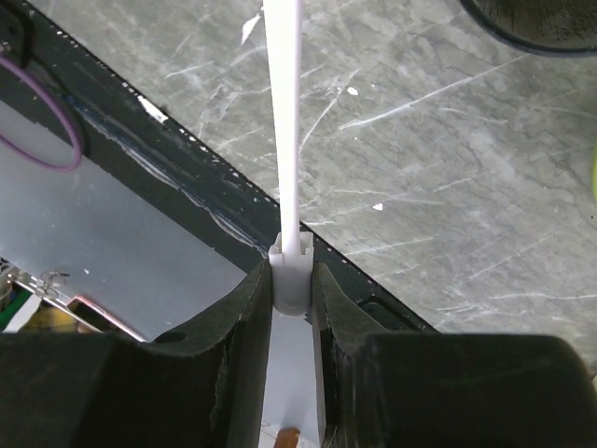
- Quick one: how much further out is the spot at <337, 252> than the spot at <420, 86> (millimeters)?
= 128
- is the camera less than 620 mm away from the spot at <386, 233>
(yes/no)
= Yes.
- checking depth order, the spot at <434, 119> or the spot at <532, 300> nearer the camera?
= spot at <434, 119>
- Is it the case that the spot at <142, 241> is closer to the camera than the spot at <151, 187>? (yes/no)
= No.
- How much is the distance from the spot at <151, 187> to the spot at <532, 300> (millimeters)?
= 403
- What is the Euclidean distance between the spot at <420, 86> and the spot at <337, 252> (millimeters)?
= 186
